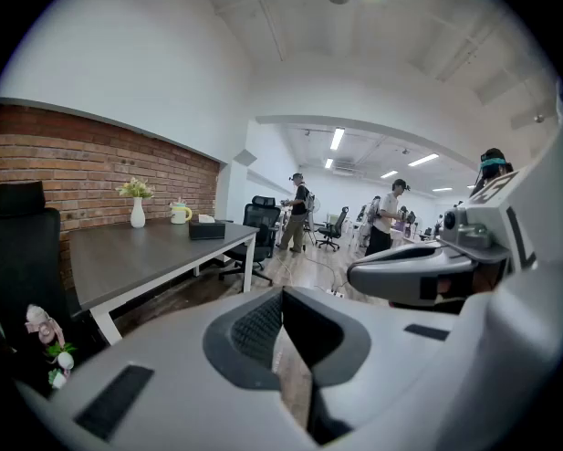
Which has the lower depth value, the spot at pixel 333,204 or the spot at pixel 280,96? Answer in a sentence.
Pretty sure it's the spot at pixel 280,96.
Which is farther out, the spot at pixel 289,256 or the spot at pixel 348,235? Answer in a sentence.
That would be the spot at pixel 348,235.
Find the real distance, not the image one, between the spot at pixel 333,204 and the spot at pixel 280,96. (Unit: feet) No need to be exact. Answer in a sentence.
I'd say 15 feet.
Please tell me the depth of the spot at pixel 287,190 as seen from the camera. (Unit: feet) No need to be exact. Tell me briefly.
17 feet.
